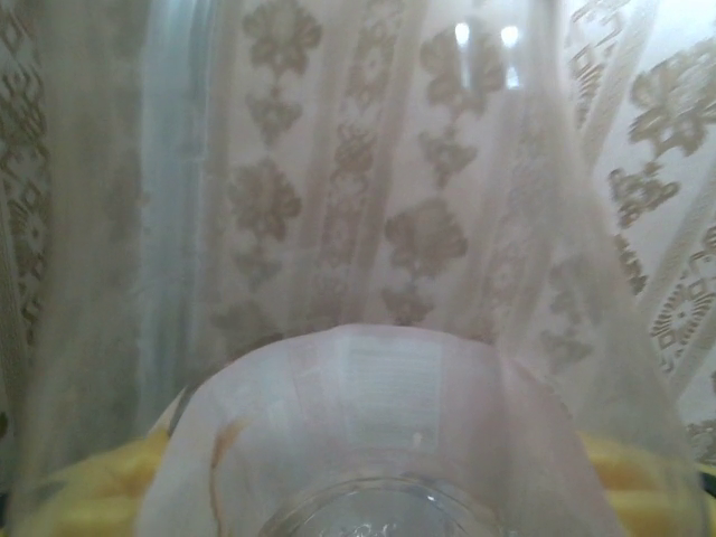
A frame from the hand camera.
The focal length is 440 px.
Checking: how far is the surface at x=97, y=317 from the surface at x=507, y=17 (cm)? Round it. ~37cm.
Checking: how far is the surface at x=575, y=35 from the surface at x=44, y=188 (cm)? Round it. ~35cm.
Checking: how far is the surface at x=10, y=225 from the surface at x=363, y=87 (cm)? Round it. ~24cm.
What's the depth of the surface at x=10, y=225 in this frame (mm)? ~246mm.
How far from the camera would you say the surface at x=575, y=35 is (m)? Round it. ~0.29m.
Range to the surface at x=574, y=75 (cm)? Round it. ~29cm.
